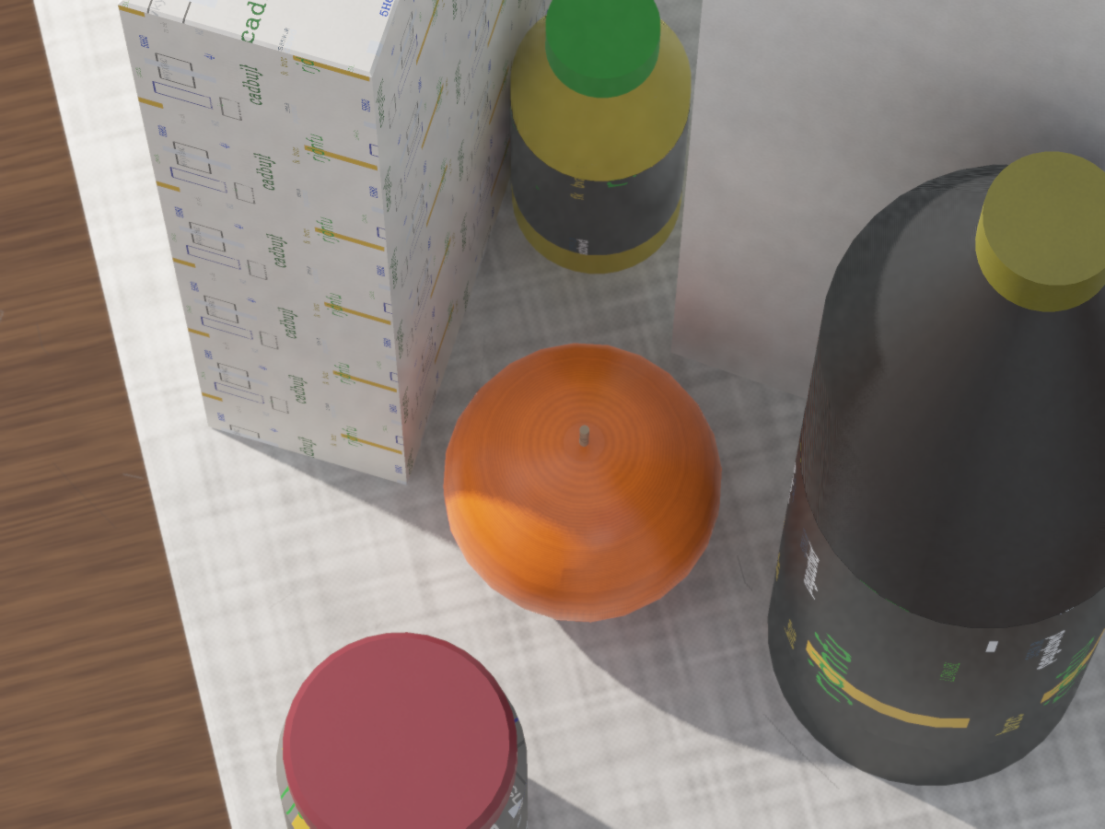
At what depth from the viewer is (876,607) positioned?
1063 mm

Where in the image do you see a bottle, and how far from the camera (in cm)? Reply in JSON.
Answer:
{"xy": [951, 478], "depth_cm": 97.1}

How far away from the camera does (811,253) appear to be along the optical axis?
1131mm

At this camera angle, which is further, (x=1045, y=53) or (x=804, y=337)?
(x=804, y=337)

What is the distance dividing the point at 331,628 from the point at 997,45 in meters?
0.32

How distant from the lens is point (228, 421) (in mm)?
1219

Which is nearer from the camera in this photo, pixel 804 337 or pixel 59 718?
pixel 804 337

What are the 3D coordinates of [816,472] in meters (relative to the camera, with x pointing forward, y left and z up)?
(1.037, -0.062, -0.014)

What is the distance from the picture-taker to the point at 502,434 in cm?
116.3

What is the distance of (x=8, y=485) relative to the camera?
2056 millimetres

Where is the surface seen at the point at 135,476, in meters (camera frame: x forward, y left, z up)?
(2.057, 0.195, -0.029)

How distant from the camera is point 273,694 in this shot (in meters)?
1.21

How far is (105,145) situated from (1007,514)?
377mm

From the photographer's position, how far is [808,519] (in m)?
1.07

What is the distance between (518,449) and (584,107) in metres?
0.09

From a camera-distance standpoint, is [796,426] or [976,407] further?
[796,426]

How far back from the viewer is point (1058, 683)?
3.716 ft

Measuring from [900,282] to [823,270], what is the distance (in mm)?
174
